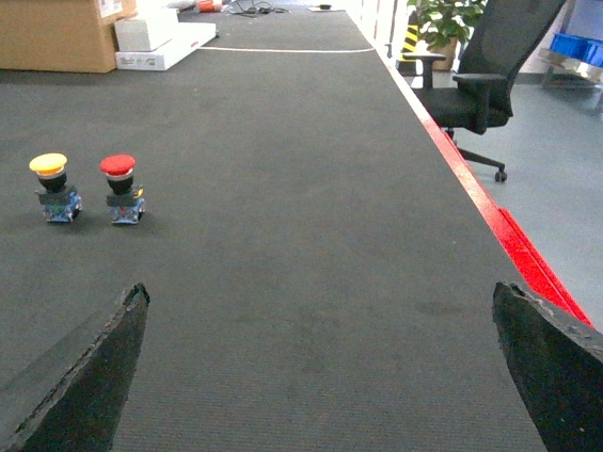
end effector tip to the red-capped push button at [121, 191] distance:
17.2 inches
